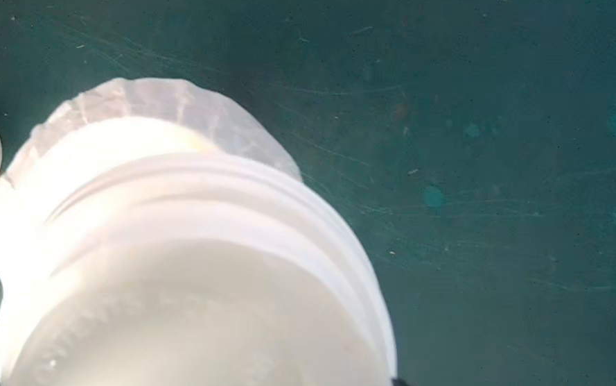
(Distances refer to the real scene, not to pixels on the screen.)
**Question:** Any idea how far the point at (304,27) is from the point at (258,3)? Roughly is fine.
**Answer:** 3 centimeters

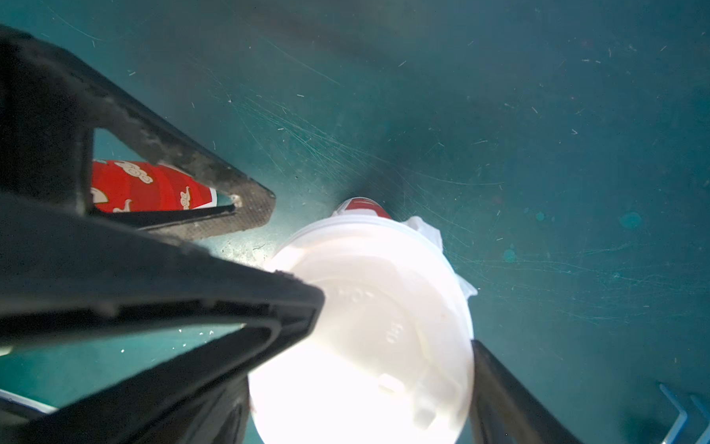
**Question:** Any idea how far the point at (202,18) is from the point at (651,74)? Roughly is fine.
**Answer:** 41 centimeters

